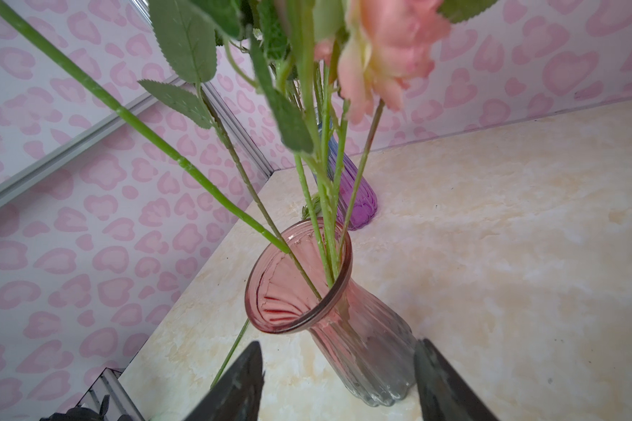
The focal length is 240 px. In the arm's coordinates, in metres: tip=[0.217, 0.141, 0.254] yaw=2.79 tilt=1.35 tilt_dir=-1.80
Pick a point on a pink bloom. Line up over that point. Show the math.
Pink bloom: at (395, 29)
Where the gripper would land: below the picture
Error right in the picture: about 0.057 m
Error up in the picture: about 0.036 m
Picture right, in the arm's axes = (cos(yaw), sin(yaw)) = (cos(2.79), sin(2.79)) = (-0.939, 0.344)
Picture up, in the arm's axes = (-sin(yaw), cos(yaw)) = (-0.344, -0.939)
Move = error right * picture right + error up * picture up = 0.057 * (-0.939, 0.344) + 0.036 * (-0.344, -0.939) = (-0.066, -0.014) m
Goal = tip + move = (0.217, 0.141) + (-0.066, -0.014) = (0.151, 0.127) m
Distance to move = sqrt((-0.066)^2 + (-0.014)^2) = 0.067 m
Lined up before the move (within 0.02 m)? 0.067 >= 0.02, so no
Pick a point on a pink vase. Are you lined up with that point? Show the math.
Pink vase: at (364, 339)
Where the gripper would land: below the picture
Error right in the picture: about -0.038 m
Error up in the picture: about 0.063 m
Picture right, in the arm's axes = (cos(yaw), sin(yaw)) = (cos(2.79), sin(2.79)) = (-0.939, 0.344)
Picture up, in the arm's axes = (-sin(yaw), cos(yaw)) = (-0.344, -0.939)
Move = error right * picture right + error up * picture up = -0.038 * (-0.939, 0.344) + 0.063 * (-0.344, -0.939) = (0.014, -0.072) m
Goal = tip + move = (0.217, 0.141) + (0.014, -0.072) = (0.231, 0.069) m
Distance to move = sqrt(0.014^2 + (-0.072)^2) = 0.073 m
Lined up (within 0.02 m)? 0.073 >= 0.02, so no
